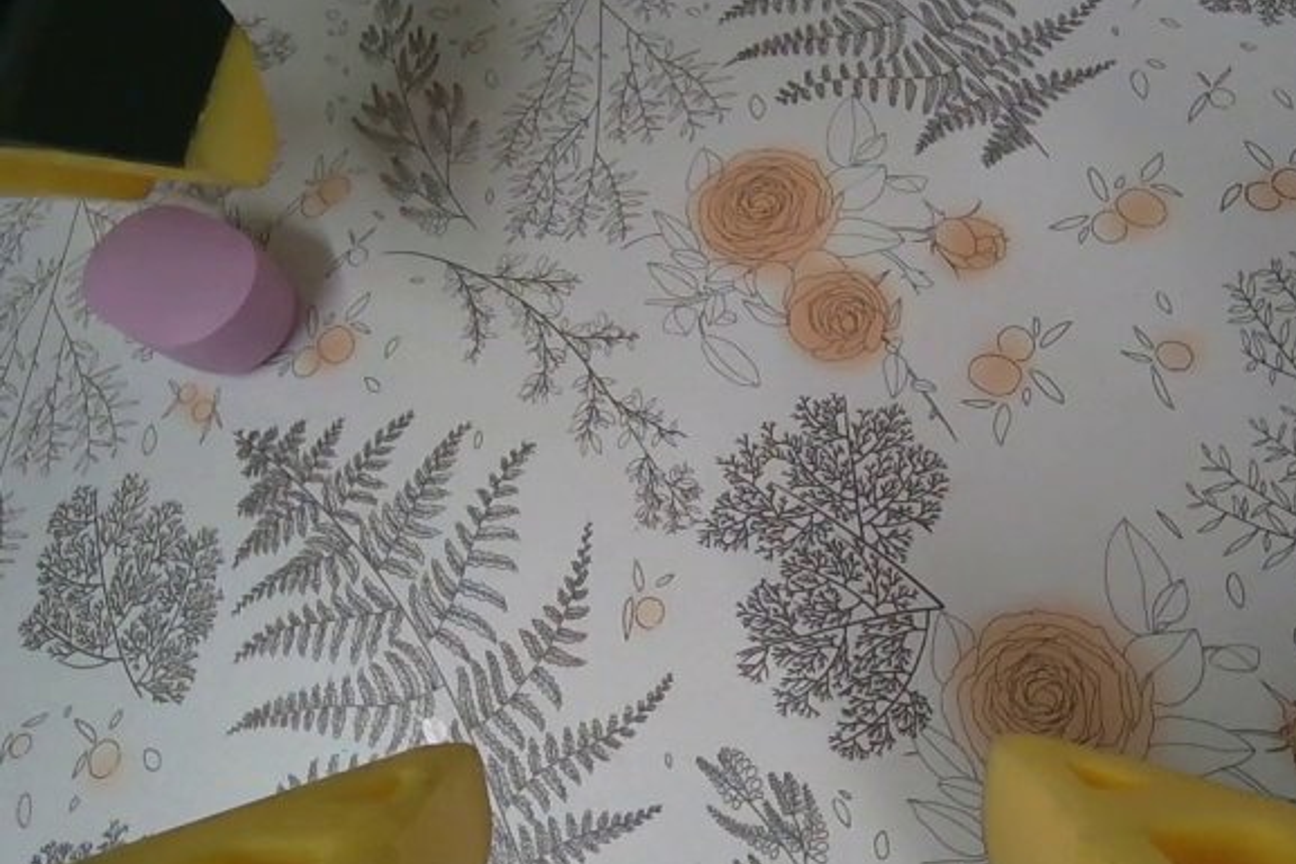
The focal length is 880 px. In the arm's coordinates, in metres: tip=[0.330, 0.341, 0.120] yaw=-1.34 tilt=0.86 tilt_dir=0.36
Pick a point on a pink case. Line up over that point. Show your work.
Pink case: at (176, 279)
Going straight down, the gripper lands at: (805, 807)
Error right in the image ≈ -0.165 m
Error up in the image ≈ 0.137 m
Image right, in the arm's axes = (cos(yaw), sin(yaw)) = (cos(-1.34), sin(-1.34)) = (0.229, -0.973)
Image up, in the arm's axes = (-sin(yaw), cos(yaw)) = (0.973, 0.229)
Move = error right * image right + error up * image up = -0.165 * (0.229, -0.973) + 0.137 * (0.973, 0.229) = (0.096, 0.192) m
New position = tip + move = (0.330, 0.341) + (0.096, 0.192) = (0.426, 0.533) m
Distance to move = sqrt(0.096^2 + 0.192^2) = 0.215 m
Lined up before moving (within 0.02 m)? 0.215 >= 0.02, so no
